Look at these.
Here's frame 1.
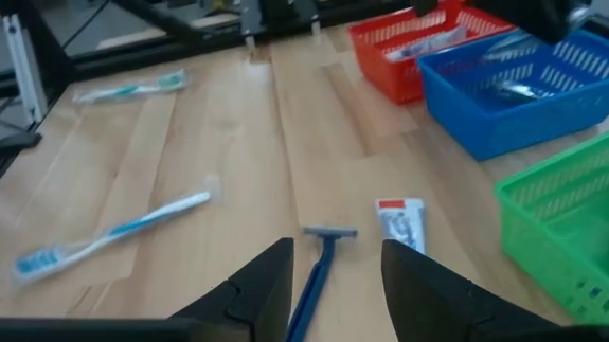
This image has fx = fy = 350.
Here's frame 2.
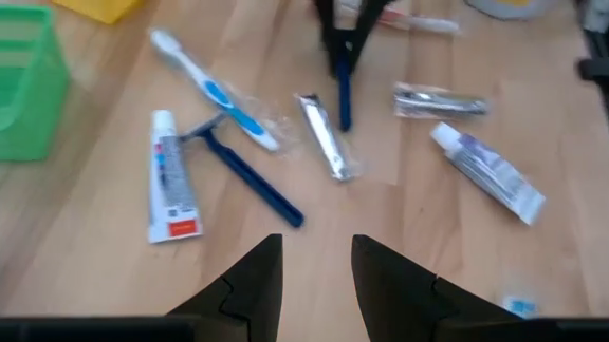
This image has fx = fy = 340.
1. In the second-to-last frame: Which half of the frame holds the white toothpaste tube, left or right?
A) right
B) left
A) right
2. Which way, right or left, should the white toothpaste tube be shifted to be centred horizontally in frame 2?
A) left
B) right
A) left
